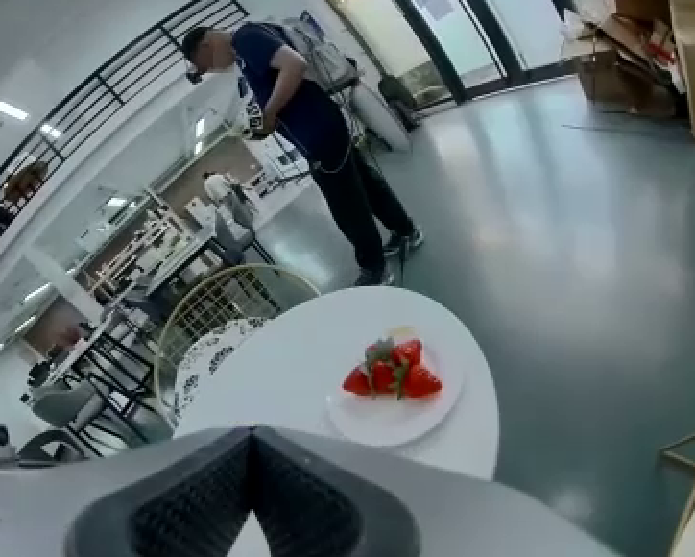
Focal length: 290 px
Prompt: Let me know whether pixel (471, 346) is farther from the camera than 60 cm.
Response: No.

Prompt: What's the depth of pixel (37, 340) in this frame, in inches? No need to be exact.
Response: 169 in.

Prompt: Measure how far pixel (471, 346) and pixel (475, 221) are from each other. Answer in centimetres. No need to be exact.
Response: 152 cm.

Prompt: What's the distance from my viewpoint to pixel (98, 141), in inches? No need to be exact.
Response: 116 in.

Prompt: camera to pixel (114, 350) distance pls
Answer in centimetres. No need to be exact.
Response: 237 cm.

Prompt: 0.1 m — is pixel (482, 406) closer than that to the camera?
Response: No.

